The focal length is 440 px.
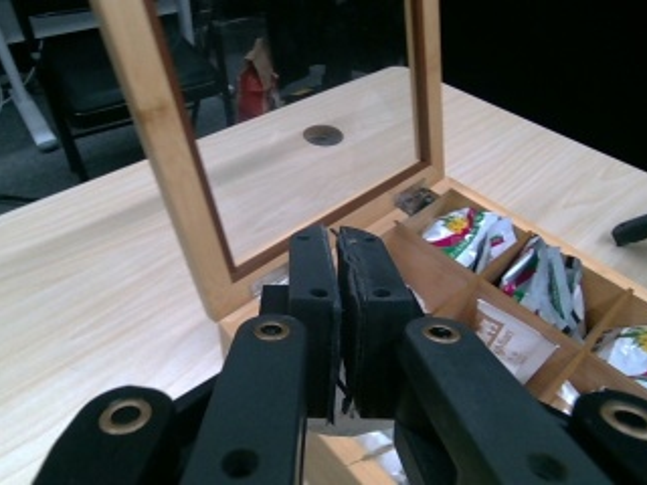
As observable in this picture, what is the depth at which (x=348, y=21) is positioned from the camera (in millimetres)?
279

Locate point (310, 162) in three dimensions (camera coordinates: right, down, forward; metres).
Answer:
(-0.009, -0.052, 0.284)

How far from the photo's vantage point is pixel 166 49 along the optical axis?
0.643 feet

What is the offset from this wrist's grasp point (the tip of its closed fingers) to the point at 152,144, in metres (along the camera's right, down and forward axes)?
(-0.084, -0.054, 0.091)

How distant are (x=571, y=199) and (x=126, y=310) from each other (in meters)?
0.458

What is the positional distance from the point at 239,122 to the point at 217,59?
3.4 cm

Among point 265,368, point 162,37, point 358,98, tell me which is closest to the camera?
point 265,368

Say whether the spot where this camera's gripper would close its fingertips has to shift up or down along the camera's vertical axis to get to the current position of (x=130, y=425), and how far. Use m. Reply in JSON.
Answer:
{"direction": "down", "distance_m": 0.016}

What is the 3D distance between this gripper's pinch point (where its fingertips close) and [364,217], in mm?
209

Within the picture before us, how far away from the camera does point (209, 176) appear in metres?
0.232

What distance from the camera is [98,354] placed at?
0.312 meters

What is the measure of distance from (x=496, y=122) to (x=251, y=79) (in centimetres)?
45.1

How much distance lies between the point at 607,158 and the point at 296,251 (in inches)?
22.75

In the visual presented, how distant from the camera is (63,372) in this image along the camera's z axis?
0.983 ft

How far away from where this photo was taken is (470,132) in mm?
574

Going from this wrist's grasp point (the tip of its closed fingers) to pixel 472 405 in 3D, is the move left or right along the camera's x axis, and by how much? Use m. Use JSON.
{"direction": "right", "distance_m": 0.017}

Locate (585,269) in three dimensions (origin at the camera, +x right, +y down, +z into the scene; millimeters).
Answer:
(179, 19, 311)

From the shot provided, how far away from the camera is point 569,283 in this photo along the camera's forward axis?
12.05 inches

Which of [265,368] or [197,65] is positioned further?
[197,65]

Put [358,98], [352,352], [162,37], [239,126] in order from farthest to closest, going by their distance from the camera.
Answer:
[358,98]
[239,126]
[162,37]
[352,352]

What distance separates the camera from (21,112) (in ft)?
5.433

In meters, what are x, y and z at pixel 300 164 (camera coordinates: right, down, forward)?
(-0.015, -0.049, 0.279)

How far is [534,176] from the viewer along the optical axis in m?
0.512

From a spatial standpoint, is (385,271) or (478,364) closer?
(478,364)

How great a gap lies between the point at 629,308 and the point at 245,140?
26.9cm

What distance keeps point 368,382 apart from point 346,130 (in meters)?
0.241

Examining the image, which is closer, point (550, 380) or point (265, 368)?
point (265, 368)
